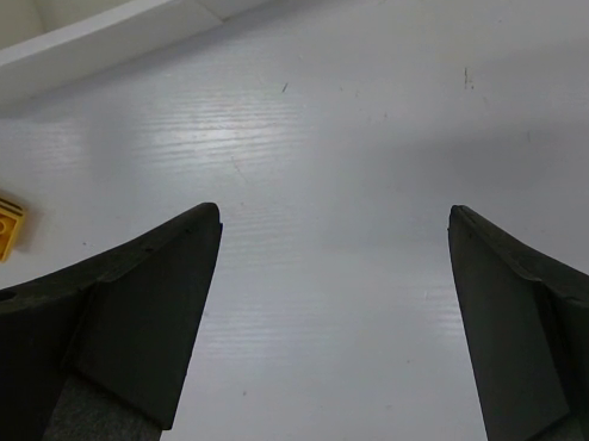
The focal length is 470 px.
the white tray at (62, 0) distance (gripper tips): 25.4 cm
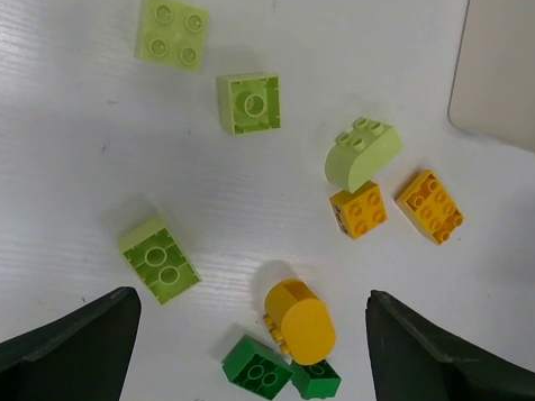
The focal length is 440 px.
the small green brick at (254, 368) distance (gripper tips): 20.3 cm
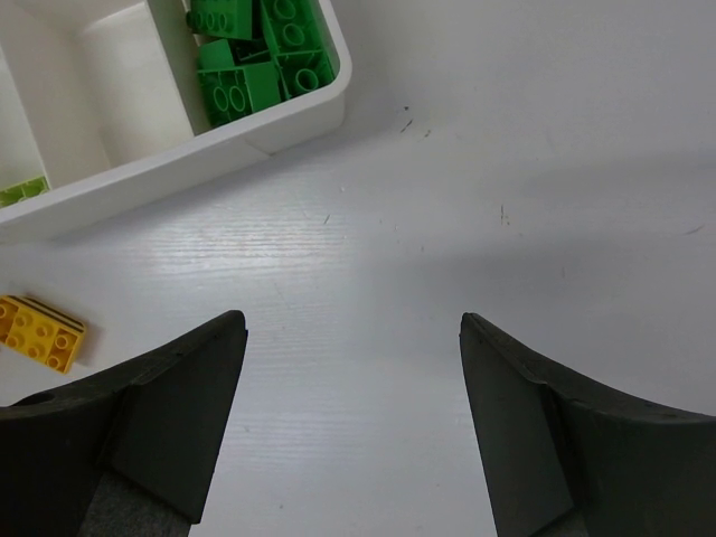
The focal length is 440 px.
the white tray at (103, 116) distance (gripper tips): 25.7 cm
